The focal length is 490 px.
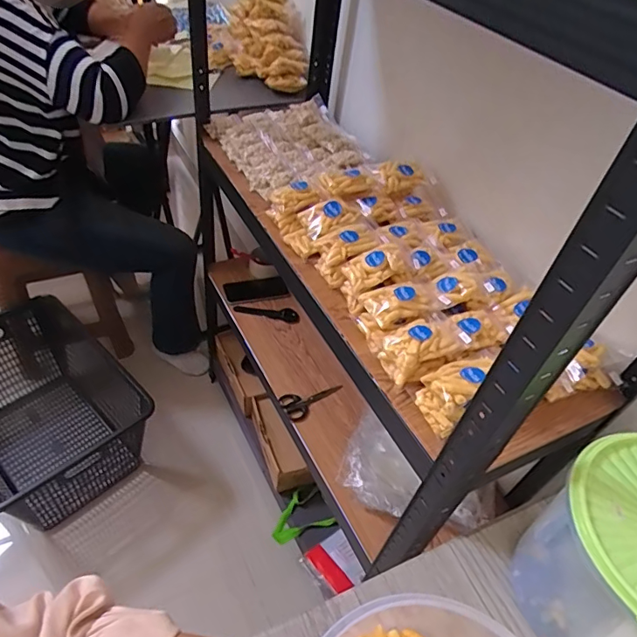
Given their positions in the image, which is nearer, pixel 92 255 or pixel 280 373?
pixel 280 373

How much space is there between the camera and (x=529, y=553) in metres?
0.566

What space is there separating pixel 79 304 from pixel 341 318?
159.5cm

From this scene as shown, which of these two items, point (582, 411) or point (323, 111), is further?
point (323, 111)

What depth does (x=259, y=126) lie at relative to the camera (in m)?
1.104

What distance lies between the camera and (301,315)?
126.7cm

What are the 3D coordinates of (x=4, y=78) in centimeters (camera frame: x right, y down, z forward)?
(-66.8, -50.9, 103.6)

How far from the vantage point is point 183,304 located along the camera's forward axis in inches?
63.05

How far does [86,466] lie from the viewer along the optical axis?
1326 mm

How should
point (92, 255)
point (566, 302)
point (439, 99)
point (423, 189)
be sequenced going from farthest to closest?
point (92, 255), point (439, 99), point (423, 189), point (566, 302)

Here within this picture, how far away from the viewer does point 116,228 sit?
4.473ft

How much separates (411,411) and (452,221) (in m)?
0.389

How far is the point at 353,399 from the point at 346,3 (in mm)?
834

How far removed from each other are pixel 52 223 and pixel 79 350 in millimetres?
511

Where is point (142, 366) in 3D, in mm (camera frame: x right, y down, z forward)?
(-655, 180, 1768)

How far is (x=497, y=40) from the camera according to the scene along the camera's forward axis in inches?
38.85

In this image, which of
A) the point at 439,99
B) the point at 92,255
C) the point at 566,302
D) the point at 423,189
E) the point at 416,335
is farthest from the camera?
the point at 92,255

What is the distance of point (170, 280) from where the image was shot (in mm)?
1538

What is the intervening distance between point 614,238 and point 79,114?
1083mm

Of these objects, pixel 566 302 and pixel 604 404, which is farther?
pixel 604 404

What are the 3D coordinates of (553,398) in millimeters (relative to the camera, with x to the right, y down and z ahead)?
(306, 107, 648)

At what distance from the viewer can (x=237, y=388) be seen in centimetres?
149.4

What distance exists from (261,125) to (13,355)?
1.077 metres
